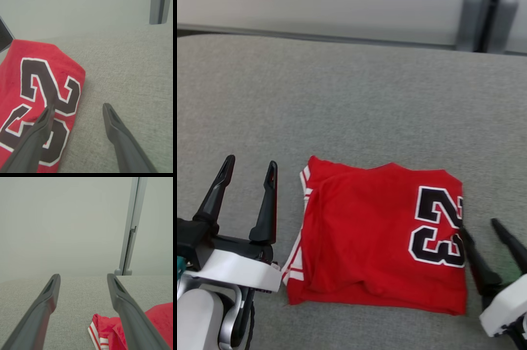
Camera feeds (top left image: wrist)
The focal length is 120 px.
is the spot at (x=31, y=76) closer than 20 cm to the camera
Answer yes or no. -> Yes
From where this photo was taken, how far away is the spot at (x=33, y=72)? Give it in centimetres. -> About 11.7 cm
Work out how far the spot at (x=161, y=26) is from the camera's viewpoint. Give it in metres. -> About 0.236 m
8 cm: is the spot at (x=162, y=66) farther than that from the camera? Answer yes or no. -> Yes
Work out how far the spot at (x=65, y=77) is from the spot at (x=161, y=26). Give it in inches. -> About 8.8 in
